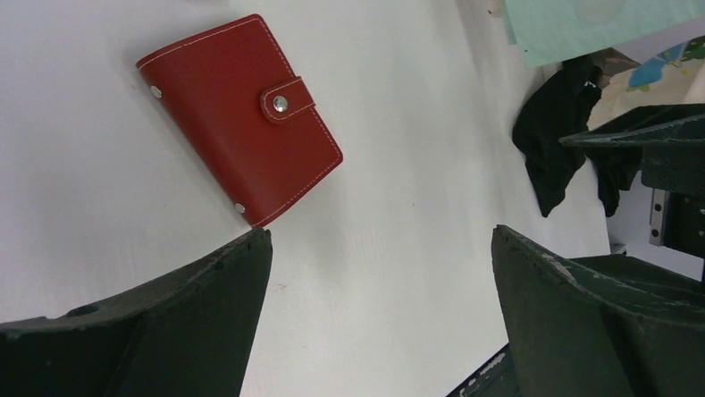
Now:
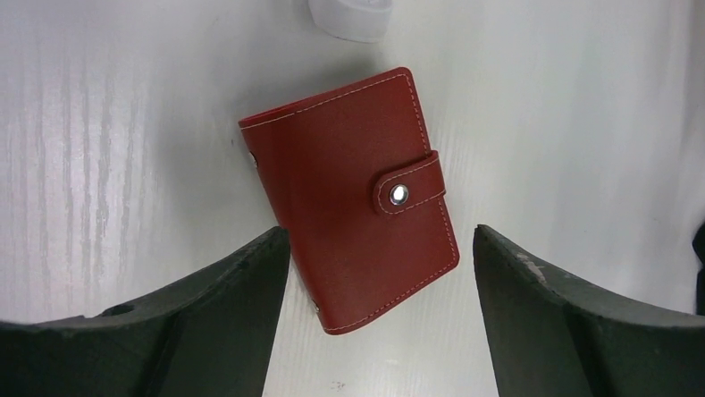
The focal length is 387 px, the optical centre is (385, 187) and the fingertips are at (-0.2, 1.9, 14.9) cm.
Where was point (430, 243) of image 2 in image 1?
[315, 144]
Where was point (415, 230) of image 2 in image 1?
[301, 133]
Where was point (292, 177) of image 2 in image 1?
[192, 97]
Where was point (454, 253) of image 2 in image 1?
[337, 151]
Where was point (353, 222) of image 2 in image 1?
[251, 129]
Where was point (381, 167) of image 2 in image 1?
[260, 85]
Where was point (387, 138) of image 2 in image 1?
[258, 64]
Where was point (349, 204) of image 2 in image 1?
[244, 115]
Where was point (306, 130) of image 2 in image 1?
[193, 61]
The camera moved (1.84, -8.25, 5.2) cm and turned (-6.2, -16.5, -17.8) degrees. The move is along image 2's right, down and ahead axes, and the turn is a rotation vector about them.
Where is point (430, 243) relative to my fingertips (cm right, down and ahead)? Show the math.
Match in image 1: (315, 144)
Lens distortion: small
Corrected for the turn = (315, 144) rotated by (6.2, 16.5, 17.8) degrees = (449, 99)
Parallax in y = 99 - 243 = -144 px
Pixels from centre = 99 - 187 = -88 px
Depth = (focal length * move down - pixels from centre * move ahead) / parallax = (387 * (-8.25) - (-88) * 5.2) / (-144) = (-3192.75 - (-457.6)) / (-144) = -2735.15 / (-144) = 19.0 cm
Right of the camera = (x - centre x) * depth / focal length = (430 - 385) * 19.0 / 387 = 2.2 cm
Down from the camera = (y - centre y) * depth / focal length = (243 - 187) * 19.0 / 387 = 2.7 cm
From the fingertips = (right, down, depth) - fingertips = (2.2, 2.7, 19.0) - (-0.2, 1.9, 14.9) = (2.4, 0.8, 4.1) cm
Between the fingers? no
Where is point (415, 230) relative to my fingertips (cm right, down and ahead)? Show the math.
Match in image 1: (301, 133)
Lens distortion: small
Corrected for the turn = (301, 133) rotated by (6.2, 16.5, 17.8) degrees = (439, 85)
Parallax in y = 85 - 230 = -145 px
Pixels from centre = 85 - 187 = -102 px
Depth = (focal length * move down - pixels from centre * move ahead) / parallax = (387 * (-8.25) - (-102) * 5.2) / (-145) = (-3192.75 - (-530.4)) / (-145) = -2662.35 / (-145) = 18.4 cm
Right of the camera = (x - centre x) * depth / focal length = (415 - 385) * 18.4 / 387 = 1.4 cm
Down from the camera = (y - centre y) * depth / focal length = (230 - 187) * 18.4 / 387 = 2.0 cm
From the fingertips = (right, down, depth) - fingertips = (1.4, 2.0, 18.4) - (-0.2, 1.9, 14.9) = (1.6, 0.1, 3.5) cm
Between the fingers? no
